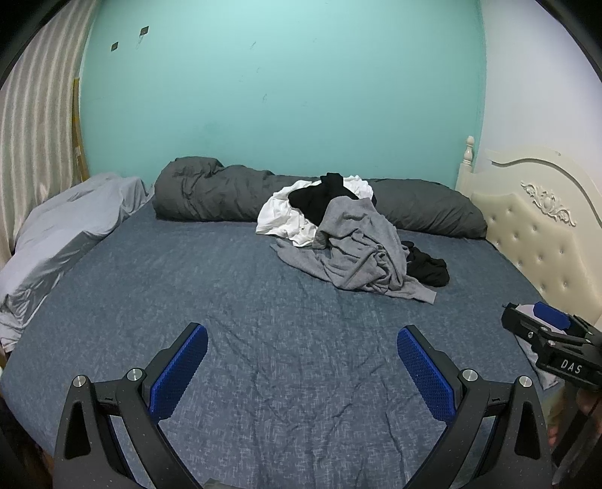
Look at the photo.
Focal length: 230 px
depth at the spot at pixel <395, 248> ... 71.3 centimeters
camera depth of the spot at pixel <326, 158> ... 121.0 centimeters
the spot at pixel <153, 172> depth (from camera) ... 119.7 centimeters
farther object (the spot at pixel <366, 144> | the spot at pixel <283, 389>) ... the spot at pixel <366, 144>
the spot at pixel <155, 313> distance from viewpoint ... 50.9 centimeters
